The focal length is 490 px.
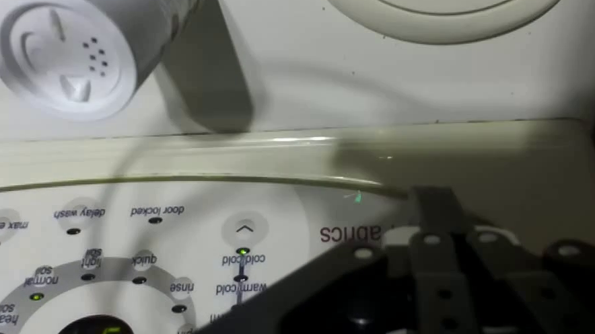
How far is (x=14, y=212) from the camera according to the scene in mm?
249

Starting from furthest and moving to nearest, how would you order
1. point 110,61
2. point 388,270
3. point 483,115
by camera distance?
1. point 483,115
2. point 110,61
3. point 388,270

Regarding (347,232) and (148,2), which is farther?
(347,232)

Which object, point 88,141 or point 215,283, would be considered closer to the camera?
point 215,283

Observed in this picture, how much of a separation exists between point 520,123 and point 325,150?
100 mm

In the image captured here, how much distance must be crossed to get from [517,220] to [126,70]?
0.167 m

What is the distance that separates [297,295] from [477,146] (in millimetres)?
163

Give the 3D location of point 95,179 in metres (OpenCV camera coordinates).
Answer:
(-0.098, 0.006, 0.253)

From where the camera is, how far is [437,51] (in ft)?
0.740

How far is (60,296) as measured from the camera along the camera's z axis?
0.735 feet

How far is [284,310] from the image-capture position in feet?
0.328

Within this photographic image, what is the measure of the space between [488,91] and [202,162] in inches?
5.72

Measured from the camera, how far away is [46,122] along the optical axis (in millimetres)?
266

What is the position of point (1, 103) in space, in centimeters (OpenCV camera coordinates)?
(-14.8, -3.2, 26.3)

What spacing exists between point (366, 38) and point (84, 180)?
0.503 feet

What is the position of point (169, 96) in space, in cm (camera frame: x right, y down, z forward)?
(-6.2, -3.5, 25.1)

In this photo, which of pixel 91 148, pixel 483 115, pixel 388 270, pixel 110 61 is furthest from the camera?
pixel 91 148

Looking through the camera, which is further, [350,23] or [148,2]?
[350,23]

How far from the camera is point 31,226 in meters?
0.244

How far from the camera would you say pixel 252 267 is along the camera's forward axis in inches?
8.52

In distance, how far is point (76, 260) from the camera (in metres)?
0.231

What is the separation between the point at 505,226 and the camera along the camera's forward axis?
0.685 ft

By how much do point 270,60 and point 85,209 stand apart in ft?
0.370
